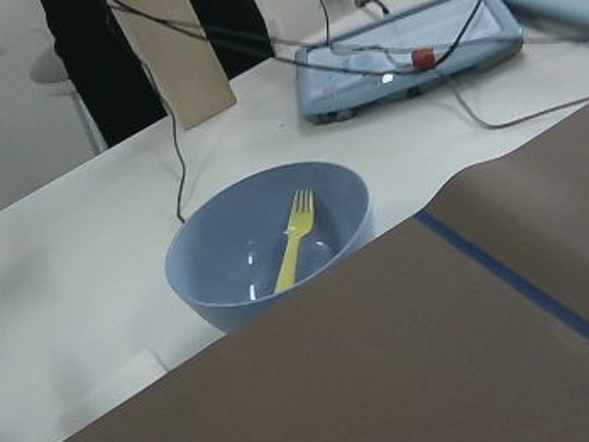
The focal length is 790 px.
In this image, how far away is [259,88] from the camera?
118.2 centimetres

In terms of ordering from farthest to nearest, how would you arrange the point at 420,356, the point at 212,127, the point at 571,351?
the point at 212,127, the point at 420,356, the point at 571,351

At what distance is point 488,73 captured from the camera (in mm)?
966

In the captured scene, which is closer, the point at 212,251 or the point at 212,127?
the point at 212,251

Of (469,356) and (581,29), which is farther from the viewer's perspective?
(581,29)

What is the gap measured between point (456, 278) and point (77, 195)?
2.353 feet

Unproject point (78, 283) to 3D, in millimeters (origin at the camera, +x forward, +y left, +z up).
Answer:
(935, 257, -74)

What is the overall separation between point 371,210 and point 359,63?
1.453ft

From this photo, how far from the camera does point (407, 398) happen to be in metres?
0.486

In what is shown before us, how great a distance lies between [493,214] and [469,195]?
0.103 ft

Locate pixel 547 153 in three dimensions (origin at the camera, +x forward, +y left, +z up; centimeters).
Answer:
(62.4, -19.9, 5.3)

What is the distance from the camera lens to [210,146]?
3.575ft

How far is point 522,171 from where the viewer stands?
615 mm

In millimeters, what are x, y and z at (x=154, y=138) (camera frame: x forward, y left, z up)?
(1183, 211, 126)

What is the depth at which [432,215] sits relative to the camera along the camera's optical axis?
0.613 meters

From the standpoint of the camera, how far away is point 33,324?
2.963 ft

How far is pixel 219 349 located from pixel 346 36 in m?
0.682

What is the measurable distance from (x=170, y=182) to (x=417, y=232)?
51.9cm

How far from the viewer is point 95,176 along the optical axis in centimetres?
115.4

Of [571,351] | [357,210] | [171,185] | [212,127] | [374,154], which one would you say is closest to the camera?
[571,351]

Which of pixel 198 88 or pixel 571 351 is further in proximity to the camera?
pixel 198 88

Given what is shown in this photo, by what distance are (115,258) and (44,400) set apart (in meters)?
0.214

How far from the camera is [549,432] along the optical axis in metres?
0.433
